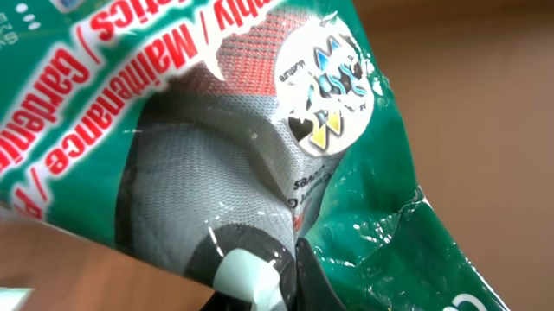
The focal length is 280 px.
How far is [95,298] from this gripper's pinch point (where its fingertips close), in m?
0.548

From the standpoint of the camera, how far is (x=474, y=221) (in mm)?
511

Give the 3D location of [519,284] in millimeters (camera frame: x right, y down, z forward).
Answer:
(402, 214, 463)

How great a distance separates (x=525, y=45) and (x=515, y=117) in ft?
0.465

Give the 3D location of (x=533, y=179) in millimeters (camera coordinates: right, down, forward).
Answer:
(442, 40, 480)

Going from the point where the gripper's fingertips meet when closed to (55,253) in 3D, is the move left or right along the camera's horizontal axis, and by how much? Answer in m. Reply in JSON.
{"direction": "left", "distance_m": 0.342}

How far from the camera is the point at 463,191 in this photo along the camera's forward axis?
53.0 centimetres

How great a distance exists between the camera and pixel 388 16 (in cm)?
59.3

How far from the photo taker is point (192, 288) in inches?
26.55

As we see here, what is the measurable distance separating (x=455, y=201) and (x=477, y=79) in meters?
0.248

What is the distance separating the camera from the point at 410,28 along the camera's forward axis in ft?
2.003

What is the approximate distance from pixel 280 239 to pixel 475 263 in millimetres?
575

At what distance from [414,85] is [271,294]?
2.154ft

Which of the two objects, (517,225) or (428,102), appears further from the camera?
(428,102)

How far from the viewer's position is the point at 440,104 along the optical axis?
1.907 ft

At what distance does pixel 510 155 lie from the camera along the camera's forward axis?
503mm

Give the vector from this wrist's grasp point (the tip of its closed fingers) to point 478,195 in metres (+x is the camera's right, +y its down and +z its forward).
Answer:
(0.373, 0.040, 0.422)

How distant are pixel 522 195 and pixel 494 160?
7.3 centimetres

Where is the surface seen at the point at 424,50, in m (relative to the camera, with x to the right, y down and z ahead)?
(0.324, -0.234, 0.617)

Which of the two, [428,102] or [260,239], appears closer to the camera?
[260,239]

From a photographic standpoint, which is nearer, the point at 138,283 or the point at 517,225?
the point at 517,225

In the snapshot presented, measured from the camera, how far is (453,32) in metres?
0.587

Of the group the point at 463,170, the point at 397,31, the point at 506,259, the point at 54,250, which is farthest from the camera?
the point at 397,31

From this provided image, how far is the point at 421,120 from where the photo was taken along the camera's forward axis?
0.594 m

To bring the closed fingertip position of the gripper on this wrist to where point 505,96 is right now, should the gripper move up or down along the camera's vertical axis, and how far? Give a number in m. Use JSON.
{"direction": "up", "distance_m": 0.147}

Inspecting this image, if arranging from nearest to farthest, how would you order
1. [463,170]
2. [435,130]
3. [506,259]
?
[506,259], [463,170], [435,130]

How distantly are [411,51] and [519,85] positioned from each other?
0.704 ft
